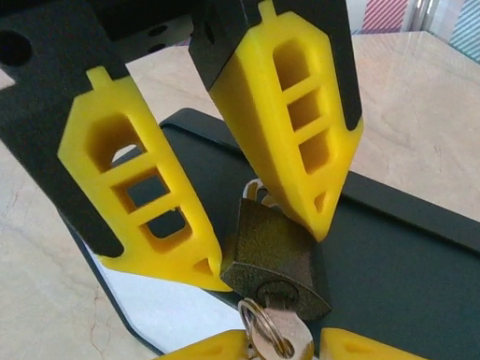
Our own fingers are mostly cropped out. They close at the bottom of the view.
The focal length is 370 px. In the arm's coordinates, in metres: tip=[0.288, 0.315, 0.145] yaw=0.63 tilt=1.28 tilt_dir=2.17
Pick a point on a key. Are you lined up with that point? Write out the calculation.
Key: pixel (284, 340)
Going straight down, the gripper lands at: (284, 349)
Offset right in the picture ~ 0.000 m
Offset up in the picture ~ -0.002 m
Picture right, in the arm's axes = (cos(yaw), sin(yaw)) = (cos(0.63), sin(0.63)) = (0.808, 0.589)
Picture up, in the arm's axes = (-sin(yaw), cos(yaw)) = (-0.589, 0.808)
Move = offset right * picture right + offset up * picture up = 0.000 * (0.808, 0.589) + (-0.002) * (-0.589, 0.808) = (0.001, -0.002) m
New position = tip + move = (0.288, 0.315) + (0.001, -0.002) = (0.289, 0.313) m
Length of the move = sqrt(0.001**2 + (-0.002)**2) = 0.002 m
Lined up (within 0.02 m)? 0.002 < 0.02, so yes
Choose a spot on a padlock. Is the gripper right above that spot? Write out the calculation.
Padlock: pixel (270, 256)
Going straight down, the gripper lands at: (284, 349)
Offset right in the picture ~ -0.005 m
Offset up in the picture ~ 0.017 m
Picture right, in the arm's axes = (cos(yaw), sin(yaw)) = (cos(0.63), sin(0.63)) = (0.808, 0.589)
Picture up, in the arm's axes = (-sin(yaw), cos(yaw)) = (-0.589, 0.808)
Move = offset right * picture right + offset up * picture up = -0.005 * (0.808, 0.589) + 0.017 * (-0.589, 0.808) = (-0.014, 0.011) m
New position = tip + move = (0.288, 0.315) + (-0.014, 0.011) = (0.274, 0.326) m
Length of the move = sqrt((-0.014)**2 + 0.011**2) = 0.018 m
Lined up (within 0.02 m)? 0.018 < 0.02, so yes
